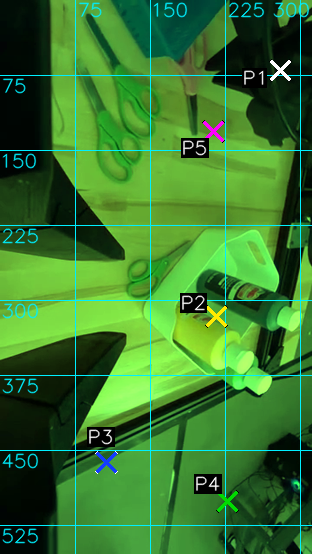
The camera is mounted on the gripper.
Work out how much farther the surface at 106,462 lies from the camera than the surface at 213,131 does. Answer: 51.3 inches, approximately.
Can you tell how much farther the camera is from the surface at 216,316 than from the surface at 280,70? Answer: That's about 7.8 inches.
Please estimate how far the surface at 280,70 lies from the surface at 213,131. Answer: 5.0 inches or so.
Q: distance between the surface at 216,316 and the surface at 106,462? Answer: Straight line: 66.1 inches.
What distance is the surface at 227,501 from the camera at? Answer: Somewhere near 112.9 inches.
